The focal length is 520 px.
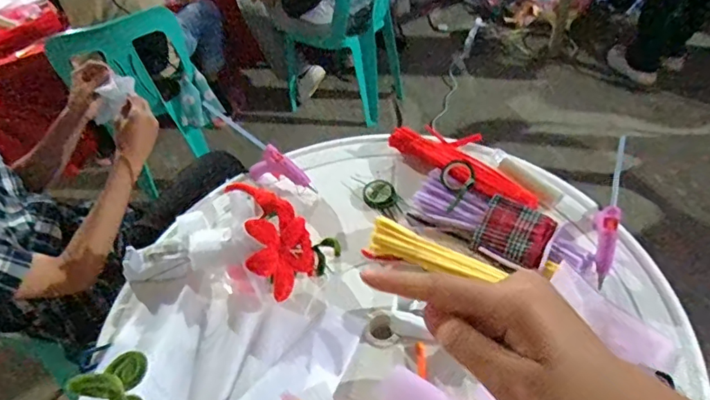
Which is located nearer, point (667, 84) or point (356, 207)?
point (356, 207)

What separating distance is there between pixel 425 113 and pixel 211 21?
3.143 ft

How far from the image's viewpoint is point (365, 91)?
6.834 feet

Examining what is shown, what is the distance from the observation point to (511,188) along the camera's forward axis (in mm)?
878

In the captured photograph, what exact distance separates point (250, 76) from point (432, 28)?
99.8 centimetres

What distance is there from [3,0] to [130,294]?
179.8cm

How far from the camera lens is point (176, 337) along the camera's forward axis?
2.533ft

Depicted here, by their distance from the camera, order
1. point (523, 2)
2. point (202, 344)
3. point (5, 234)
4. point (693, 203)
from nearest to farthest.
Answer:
point (202, 344), point (5, 234), point (693, 203), point (523, 2)

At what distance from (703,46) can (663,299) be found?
216.0 cm

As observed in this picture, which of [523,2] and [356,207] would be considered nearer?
[356,207]

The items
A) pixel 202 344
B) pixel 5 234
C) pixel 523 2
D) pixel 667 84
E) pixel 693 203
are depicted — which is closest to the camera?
pixel 202 344

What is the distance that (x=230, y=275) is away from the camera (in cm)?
81.5

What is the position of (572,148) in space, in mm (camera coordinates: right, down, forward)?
(810, -192, 1927)

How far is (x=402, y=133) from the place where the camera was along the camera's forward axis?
3.237 ft

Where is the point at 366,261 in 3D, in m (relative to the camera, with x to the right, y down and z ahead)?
(0.019, 0.102, 0.853)

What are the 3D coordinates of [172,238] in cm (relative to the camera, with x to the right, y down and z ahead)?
(-30.2, 6.4, 85.8)

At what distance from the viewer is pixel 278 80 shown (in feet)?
7.306

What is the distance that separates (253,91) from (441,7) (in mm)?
1077

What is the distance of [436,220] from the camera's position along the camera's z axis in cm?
88.1

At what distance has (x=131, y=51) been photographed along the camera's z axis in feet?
5.089

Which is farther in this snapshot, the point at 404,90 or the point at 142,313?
the point at 404,90

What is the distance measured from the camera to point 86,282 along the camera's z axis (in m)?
0.958

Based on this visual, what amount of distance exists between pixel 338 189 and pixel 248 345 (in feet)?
1.118
